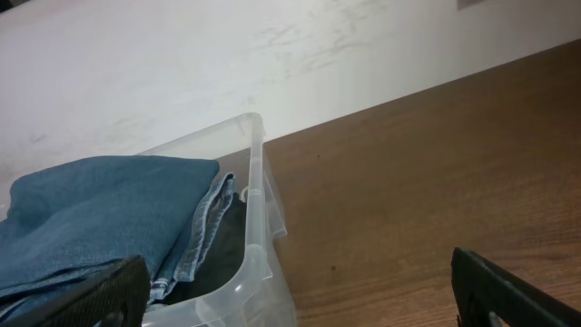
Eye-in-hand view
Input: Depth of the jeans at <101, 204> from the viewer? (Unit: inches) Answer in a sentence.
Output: The distance between the lens and the jeans at <101, 204> is 11.3 in.
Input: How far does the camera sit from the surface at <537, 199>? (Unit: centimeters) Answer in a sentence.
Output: The surface at <537, 199> lies at roughly 29.0 cm from the camera.
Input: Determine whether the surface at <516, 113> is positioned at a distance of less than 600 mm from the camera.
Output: Yes
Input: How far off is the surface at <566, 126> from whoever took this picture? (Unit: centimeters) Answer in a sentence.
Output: The z-distance from the camera to the surface at <566, 126> is 36.5 cm.
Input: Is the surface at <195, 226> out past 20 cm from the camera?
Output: Yes
